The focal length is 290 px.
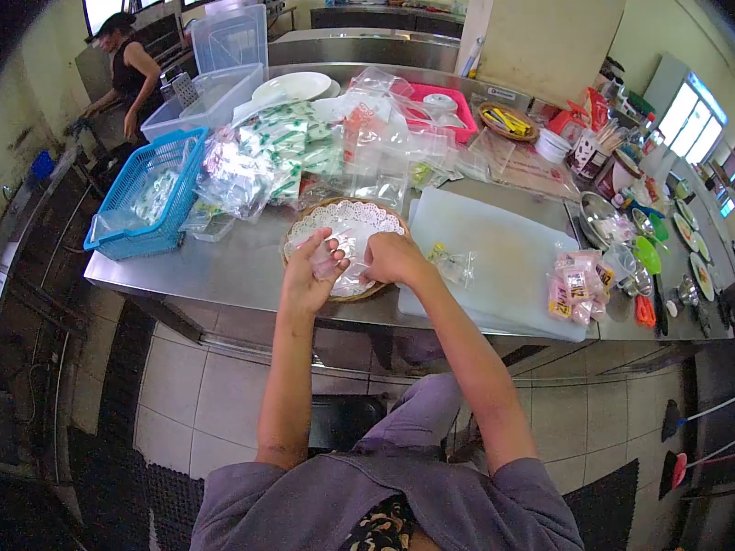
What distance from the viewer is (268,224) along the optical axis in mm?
550

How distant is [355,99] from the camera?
589 mm

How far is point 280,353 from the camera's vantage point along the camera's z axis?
0.335 meters

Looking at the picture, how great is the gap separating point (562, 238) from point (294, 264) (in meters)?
0.486

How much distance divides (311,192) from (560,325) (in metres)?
0.501

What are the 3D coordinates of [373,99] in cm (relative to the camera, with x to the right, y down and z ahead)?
(1.0, -43.3, 60.0)

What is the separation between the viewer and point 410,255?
347 mm

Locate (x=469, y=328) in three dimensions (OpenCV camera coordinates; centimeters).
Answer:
(11.8, 6.1, 30.9)

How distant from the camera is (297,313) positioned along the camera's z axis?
33.8 cm

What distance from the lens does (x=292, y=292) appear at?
335 millimetres

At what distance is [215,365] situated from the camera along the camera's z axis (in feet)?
3.799

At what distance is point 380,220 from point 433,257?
0.114 m

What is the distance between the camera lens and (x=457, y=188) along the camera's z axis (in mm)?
576

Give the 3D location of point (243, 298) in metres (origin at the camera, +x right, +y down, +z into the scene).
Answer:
(-0.205, 0.037, 0.436)

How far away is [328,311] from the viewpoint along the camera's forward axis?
1.441ft

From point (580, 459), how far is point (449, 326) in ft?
4.843

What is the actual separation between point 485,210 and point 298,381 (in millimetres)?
421
